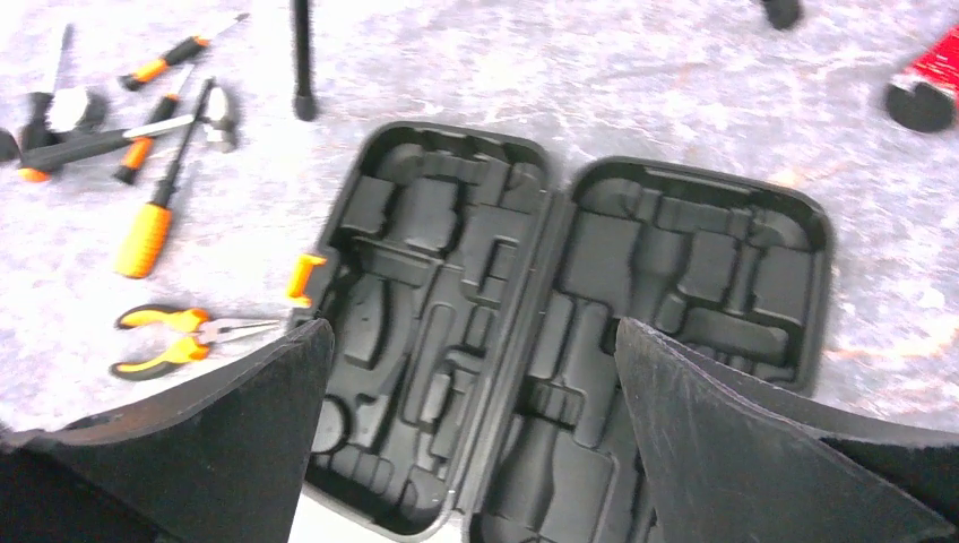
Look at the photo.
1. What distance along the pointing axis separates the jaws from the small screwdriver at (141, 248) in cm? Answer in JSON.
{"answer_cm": 19.2}
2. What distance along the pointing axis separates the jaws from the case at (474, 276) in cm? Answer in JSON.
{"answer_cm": 11.1}
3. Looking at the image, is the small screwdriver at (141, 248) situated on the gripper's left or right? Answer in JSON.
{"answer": "left"}
